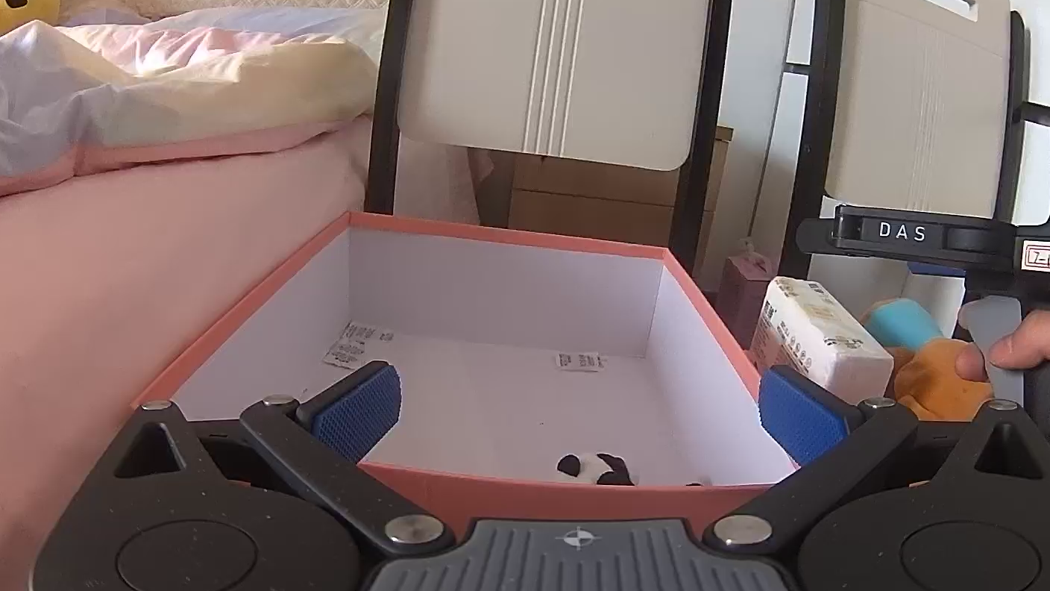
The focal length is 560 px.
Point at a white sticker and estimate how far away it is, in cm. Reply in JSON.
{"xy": [570, 361], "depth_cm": 49.3}
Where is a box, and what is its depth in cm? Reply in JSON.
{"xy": [806, 331], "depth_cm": 35.5}
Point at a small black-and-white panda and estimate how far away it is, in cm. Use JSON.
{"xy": [586, 469], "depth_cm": 27.0}
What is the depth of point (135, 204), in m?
0.26
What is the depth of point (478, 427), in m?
0.39
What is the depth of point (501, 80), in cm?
50.4
